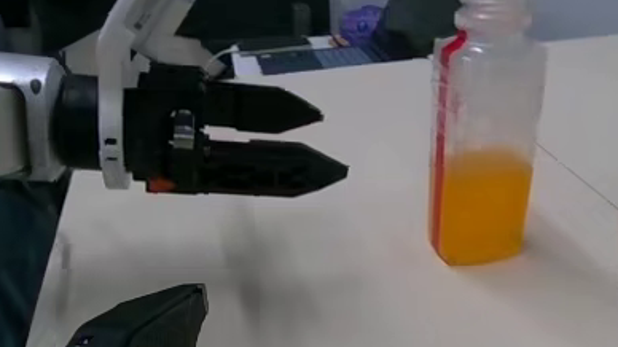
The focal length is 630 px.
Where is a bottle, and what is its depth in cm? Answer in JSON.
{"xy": [486, 69], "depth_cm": 31.2}
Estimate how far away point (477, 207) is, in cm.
36.0
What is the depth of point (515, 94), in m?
0.32
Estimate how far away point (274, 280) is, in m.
0.36
